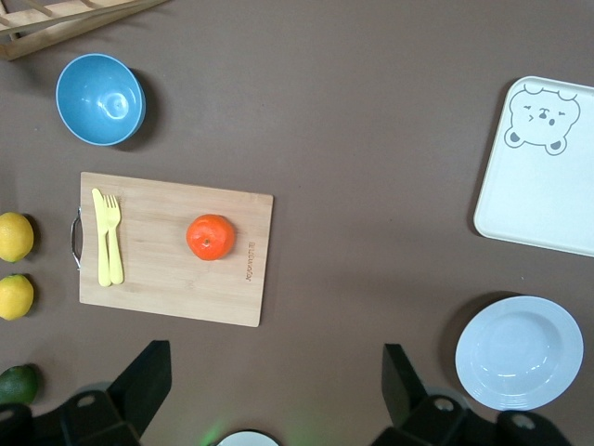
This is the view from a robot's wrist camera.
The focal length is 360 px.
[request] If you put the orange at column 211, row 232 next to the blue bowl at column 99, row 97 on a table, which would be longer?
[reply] the blue bowl
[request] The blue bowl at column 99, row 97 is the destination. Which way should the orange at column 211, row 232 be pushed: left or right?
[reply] left
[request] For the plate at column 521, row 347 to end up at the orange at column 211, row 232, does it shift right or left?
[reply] left
